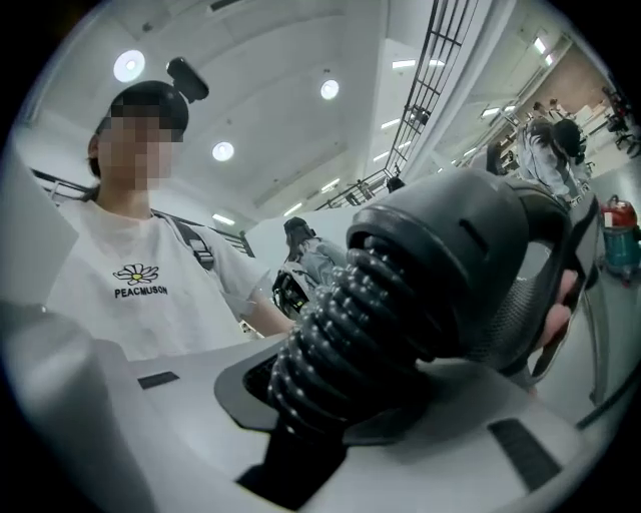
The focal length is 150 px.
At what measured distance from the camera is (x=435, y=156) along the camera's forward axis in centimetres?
307.0

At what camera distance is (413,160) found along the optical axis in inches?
149.49

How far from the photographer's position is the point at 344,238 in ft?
12.308

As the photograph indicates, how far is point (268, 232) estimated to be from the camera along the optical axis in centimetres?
411.6

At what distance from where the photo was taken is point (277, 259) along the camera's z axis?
408.4 centimetres

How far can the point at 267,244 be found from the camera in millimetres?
4139

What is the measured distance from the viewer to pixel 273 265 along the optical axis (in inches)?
162.16

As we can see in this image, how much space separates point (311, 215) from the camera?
12.918 ft
